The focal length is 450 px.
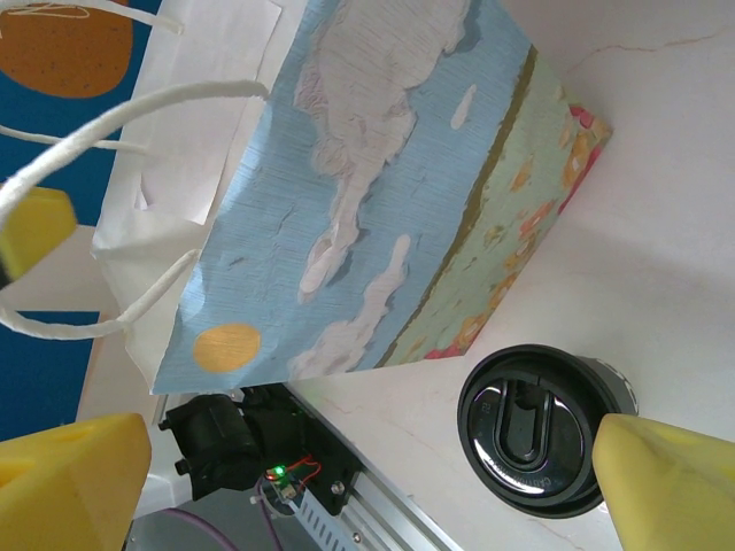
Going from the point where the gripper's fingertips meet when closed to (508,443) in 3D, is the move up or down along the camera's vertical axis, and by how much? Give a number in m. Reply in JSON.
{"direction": "down", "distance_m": 0.054}

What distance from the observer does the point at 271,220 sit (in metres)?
0.177

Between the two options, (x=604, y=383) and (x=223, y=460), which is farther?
(x=223, y=460)

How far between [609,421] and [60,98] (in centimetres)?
60.9

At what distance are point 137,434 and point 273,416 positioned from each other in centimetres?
42.0

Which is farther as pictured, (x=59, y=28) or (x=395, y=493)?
(x=59, y=28)

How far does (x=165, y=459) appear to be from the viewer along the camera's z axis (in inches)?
15.38

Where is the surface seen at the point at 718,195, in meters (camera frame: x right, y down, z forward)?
(0.222, -0.050, 0.281)

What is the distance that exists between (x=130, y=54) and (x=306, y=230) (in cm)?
48.8

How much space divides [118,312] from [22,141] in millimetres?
255

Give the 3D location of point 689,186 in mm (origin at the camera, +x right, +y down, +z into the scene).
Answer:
(211, -58, 290)

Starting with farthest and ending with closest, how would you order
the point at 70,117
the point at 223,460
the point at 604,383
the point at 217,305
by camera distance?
the point at 70,117 → the point at 223,460 → the point at 604,383 → the point at 217,305

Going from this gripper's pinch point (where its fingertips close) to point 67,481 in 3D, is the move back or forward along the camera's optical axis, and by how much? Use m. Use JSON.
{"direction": "back", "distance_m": 0.023}

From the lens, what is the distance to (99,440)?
7.9cm

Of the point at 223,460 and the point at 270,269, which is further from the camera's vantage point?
the point at 223,460

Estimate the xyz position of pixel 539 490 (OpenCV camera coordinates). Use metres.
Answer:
(0.087, 0.108, 0.224)

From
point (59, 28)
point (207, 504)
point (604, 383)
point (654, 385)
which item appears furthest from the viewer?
point (207, 504)

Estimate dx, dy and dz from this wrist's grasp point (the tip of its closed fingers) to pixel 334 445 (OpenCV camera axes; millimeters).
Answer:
(-33, 146, 380)

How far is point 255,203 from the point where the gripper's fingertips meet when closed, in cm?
10.5

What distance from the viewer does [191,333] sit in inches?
7.52

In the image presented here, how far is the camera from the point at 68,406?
652mm

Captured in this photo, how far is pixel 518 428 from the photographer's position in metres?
0.231

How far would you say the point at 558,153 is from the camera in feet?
0.889

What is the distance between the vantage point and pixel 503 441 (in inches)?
9.31

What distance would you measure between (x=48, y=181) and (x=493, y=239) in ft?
1.687

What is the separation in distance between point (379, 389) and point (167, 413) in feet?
0.674

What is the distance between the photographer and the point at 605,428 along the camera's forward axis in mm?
90
